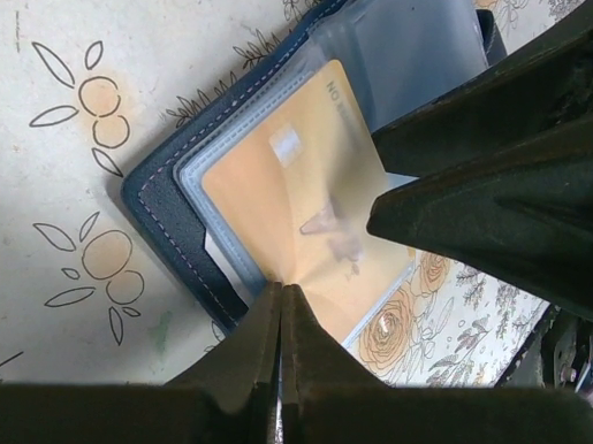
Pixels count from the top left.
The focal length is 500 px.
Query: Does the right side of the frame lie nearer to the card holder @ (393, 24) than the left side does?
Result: yes
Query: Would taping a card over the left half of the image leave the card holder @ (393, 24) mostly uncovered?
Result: yes
